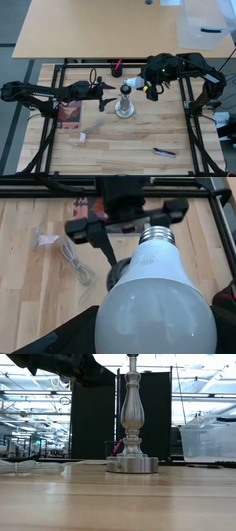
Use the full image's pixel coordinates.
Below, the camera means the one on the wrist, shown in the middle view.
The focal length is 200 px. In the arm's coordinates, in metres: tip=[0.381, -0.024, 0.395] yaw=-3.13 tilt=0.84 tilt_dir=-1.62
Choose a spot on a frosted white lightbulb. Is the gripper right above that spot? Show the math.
Frosted white lightbulb: pixel (153, 320)
Going straight down, the gripper lands at: (155, 312)
Gap right in the picture ~ -0.006 m
Gap up in the picture ~ -0.013 m
Picture right, in the arm's axes = (cos(yaw), sin(yaw)) = (cos(-3.13), sin(-3.13)) = (-1.000, -0.012)
Picture up, in the arm's axes = (-sin(yaw), cos(yaw)) = (0.012, -1.000)
Move = gap right * picture right + gap up * picture up = -0.006 * (-1.000, -0.012) + (-0.013) * (0.012, -1.000) = (0.006, 0.013) m
Goal = tip + move = (0.381, -0.024) + (0.006, 0.013) = (0.387, -0.011) m
Distance to move = sqrt(0.006**2 + 0.013**2) = 0.014 m
Lined up (within 0.02 m)? 0.014 < 0.02, so yes
